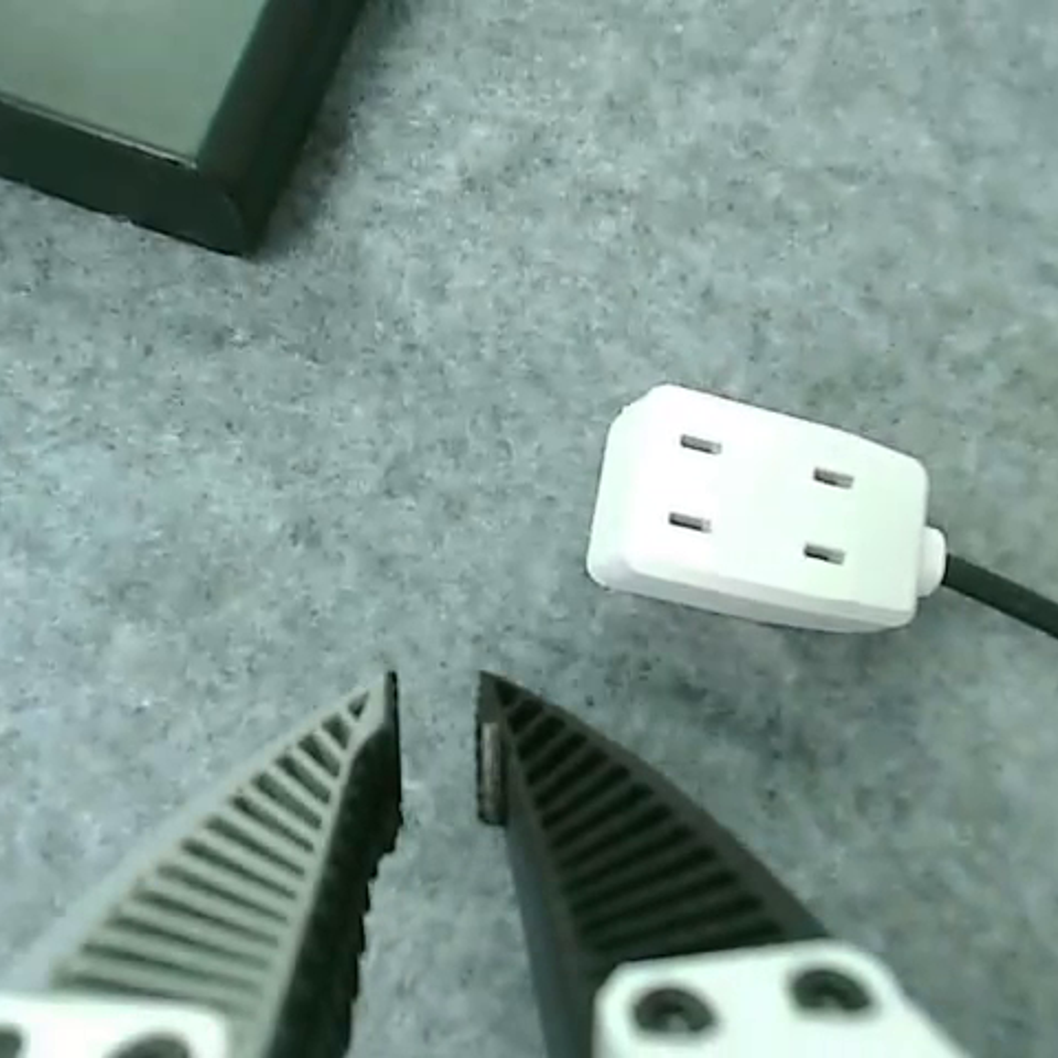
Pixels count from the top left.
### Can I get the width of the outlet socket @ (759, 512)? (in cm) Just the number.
3.1

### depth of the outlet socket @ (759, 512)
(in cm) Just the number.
14.9

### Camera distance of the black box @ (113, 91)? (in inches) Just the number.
6.0

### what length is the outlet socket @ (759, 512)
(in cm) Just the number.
5.7

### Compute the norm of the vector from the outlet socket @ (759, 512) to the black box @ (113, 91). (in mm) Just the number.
117

